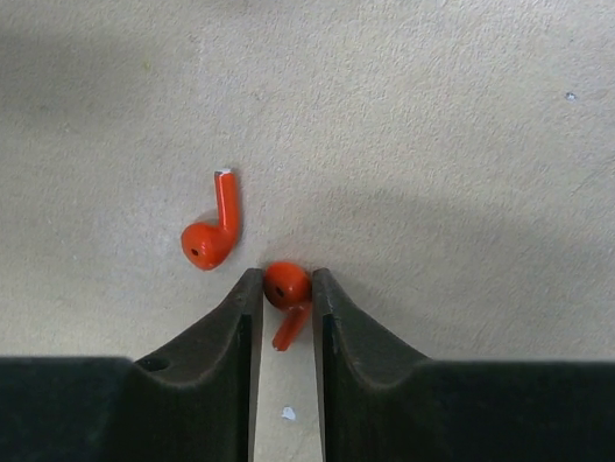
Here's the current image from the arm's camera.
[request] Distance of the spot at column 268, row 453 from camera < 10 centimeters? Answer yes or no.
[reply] No.
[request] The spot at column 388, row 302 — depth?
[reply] Roughly 15.3 centimeters.
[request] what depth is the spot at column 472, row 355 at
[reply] Roughly 15.6 centimeters.
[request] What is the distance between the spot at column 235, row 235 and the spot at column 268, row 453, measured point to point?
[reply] Roughly 9.1 centimeters.
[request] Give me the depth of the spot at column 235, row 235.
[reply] Roughly 14.5 centimeters.
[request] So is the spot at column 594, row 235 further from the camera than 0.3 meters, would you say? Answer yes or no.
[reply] No.
